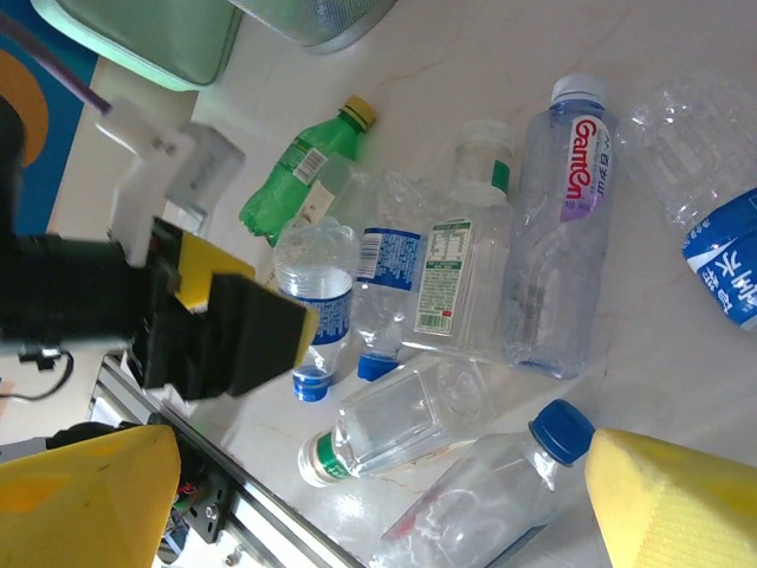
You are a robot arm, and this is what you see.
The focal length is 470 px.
Estimate the position of the green bottle with respect to the gripper's fingertips: three numbers x, y, z in mm, camera axes x right, y down, z forward.
=> (-92, -109, 332)
